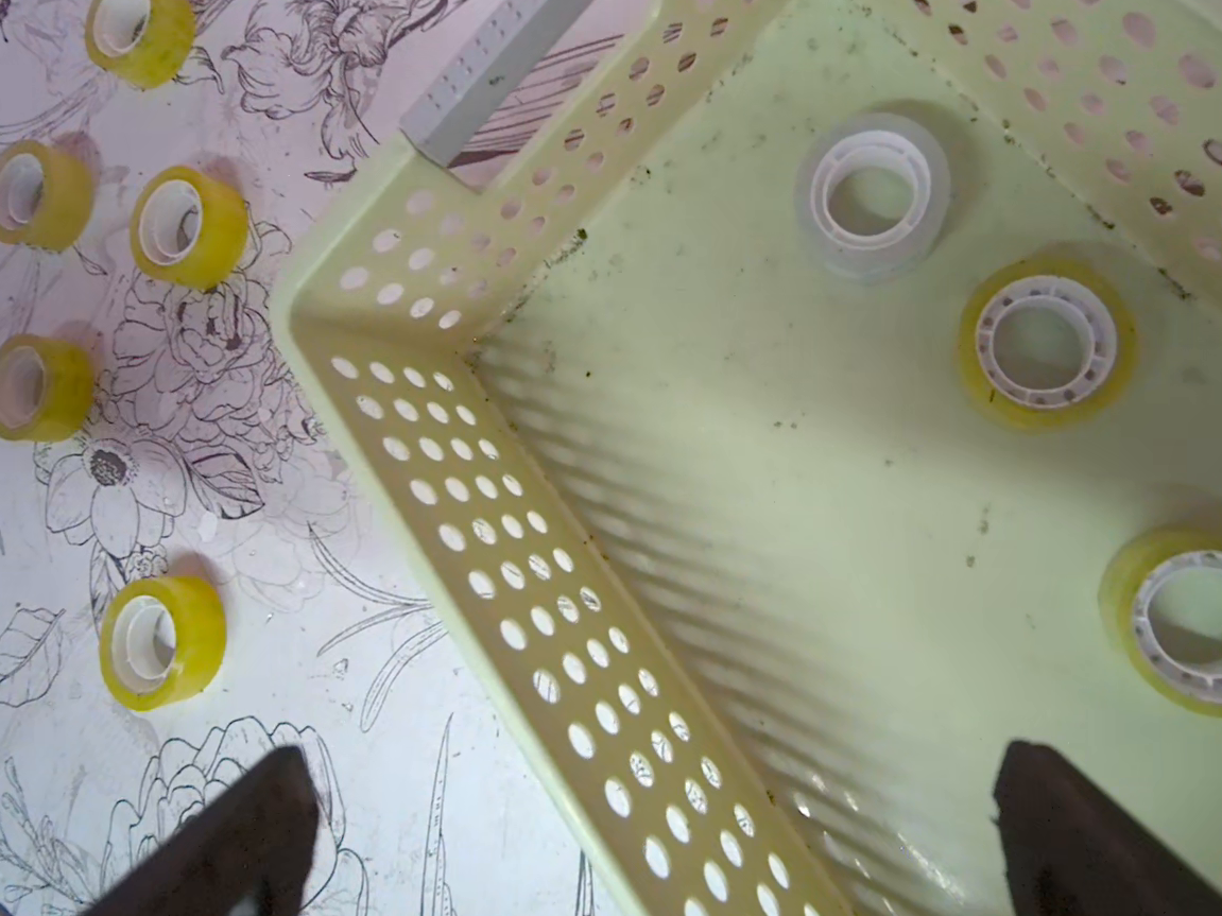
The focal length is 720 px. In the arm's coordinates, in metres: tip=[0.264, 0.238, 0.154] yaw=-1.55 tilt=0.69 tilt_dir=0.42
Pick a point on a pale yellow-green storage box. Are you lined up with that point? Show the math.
Pale yellow-green storage box: pixel (758, 570)
Where the gripper would land if lowered straight down: (797, 631)
Gap right in the image ≈ -0.013 m
Gap up in the image ≈ 0.018 m
Image right, in the arm's axes = (cos(yaw), sin(yaw)) = (cos(-1.55), sin(-1.55)) = (0.021, -1.000)
Image up, in the arm's axes = (-sin(yaw), cos(yaw)) = (1.000, 0.021)
Move = gap right × image right + gap up × image up = -0.013 × (0.021, -1.000) + 0.018 × (1.000, 0.021) = (0.018, 0.013) m
Target = tip + move = (0.264, 0.238) + (0.018, 0.013) = (0.282, 0.251) m
Distance to move = √(0.018² + 0.013²) = 0.022 m
Lined up (within 0.02 m)? 0.022 ≥ 0.02, so no
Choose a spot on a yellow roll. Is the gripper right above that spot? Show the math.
Yellow roll: pixel (164, 619)
Where the gripper would land if lowered straight down: (797, 631)
Gap right in the image ≈ -0.271 m
Gap up in the image ≈ -0.010 m
Image right, in the arm's axes = (cos(yaw), sin(yaw)) = (cos(-1.55), sin(-1.55)) = (0.021, -1.000)
Image up, in the arm's axes = (-sin(yaw), cos(yaw)) = (1.000, 0.021)
Move = gap right × image right + gap up × image up = -0.271 × (0.021, -1.000) + (-0.010) × (1.000, 0.021) = (-0.016, 0.271) m
Target = tip + move = (0.264, 0.238) + (-0.016, 0.271) = (0.248, 0.509) m
Distance to move = √((-0.016)² + 0.271²) = 0.271 m
Lined up (within 0.02 m)? 0.271 ≥ 0.02, so no
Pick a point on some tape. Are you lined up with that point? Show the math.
Tape: pixel (192, 221)
Where the gripper would land if lowered straight down: (797, 631)
Gap right in the image ≈ -0.276 m
Gap up in the image ≈ 0.158 m
Image right, in the arm's axes = (cos(yaw), sin(yaw)) = (cos(-1.55), sin(-1.55)) = (0.021, -1.000)
Image up, in the arm's axes = (-sin(yaw), cos(yaw)) = (1.000, 0.021)
Move = gap right × image right + gap up × image up = -0.276 × (0.021, -1.000) + 0.158 × (1.000, 0.021) = (0.152, 0.279) m
Target = tip + move = (0.264, 0.238) + (0.152, 0.279) = (0.416, 0.517) m
Distance to move = √(0.152² + 0.279²) = 0.318 m
Lined up (within 0.02 m)? 0.318 ≥ 0.02, so no
